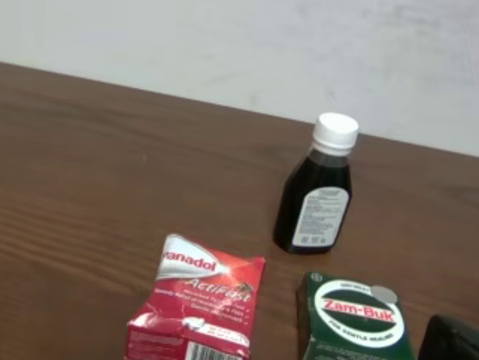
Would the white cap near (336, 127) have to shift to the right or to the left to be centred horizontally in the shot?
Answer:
Left
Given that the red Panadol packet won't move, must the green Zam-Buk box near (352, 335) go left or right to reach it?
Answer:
Left
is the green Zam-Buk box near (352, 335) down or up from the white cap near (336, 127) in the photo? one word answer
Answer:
Down
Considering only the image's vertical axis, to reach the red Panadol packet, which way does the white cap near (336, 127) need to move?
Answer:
Down
